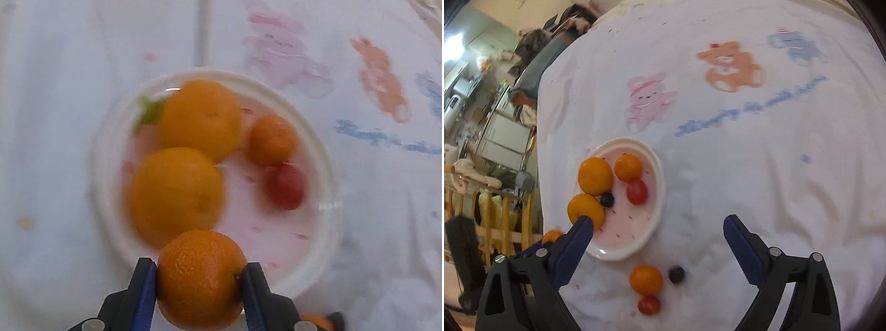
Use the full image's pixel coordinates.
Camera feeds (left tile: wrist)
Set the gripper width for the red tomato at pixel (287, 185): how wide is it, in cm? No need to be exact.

4 cm

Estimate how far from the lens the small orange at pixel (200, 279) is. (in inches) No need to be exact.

4 in

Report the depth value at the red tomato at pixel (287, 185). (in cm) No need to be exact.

23 cm

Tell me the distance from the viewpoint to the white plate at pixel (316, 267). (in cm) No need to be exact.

22 cm

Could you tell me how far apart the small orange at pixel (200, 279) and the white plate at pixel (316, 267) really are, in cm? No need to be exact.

14 cm

